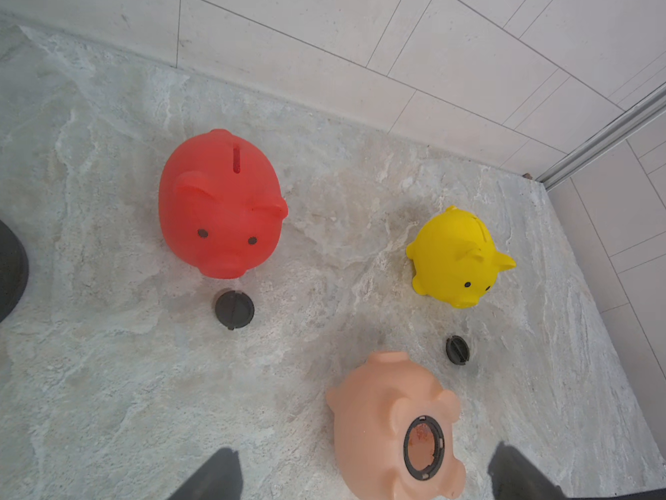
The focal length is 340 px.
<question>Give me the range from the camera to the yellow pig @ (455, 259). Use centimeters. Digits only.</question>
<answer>37.8</answer>
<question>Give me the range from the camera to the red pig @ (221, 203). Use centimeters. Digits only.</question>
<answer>27.1</answer>
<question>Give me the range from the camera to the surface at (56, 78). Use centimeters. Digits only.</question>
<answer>35.6</answer>
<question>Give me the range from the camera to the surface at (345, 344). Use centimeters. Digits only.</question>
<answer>35.8</answer>
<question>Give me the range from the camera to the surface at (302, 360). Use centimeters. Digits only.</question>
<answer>33.2</answer>
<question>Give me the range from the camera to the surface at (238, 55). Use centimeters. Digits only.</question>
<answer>44.9</answer>
